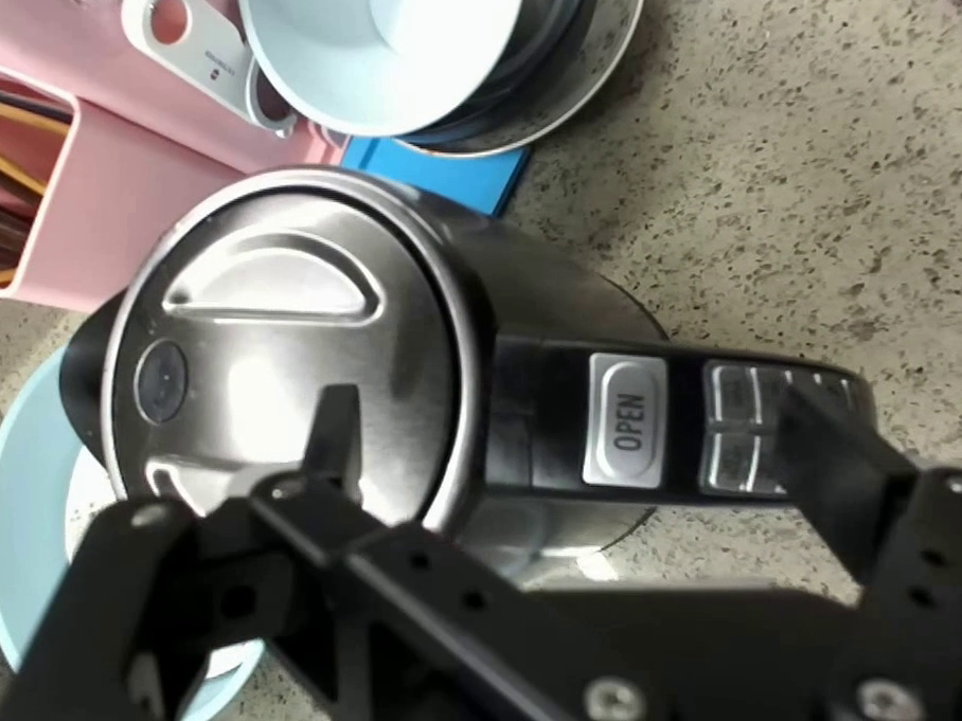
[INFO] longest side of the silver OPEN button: 1.1 inches.
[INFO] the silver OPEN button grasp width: 0.7 inches.
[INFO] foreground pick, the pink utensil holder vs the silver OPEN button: The silver OPEN button.
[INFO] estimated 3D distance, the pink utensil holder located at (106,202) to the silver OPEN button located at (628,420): 11.5 inches.
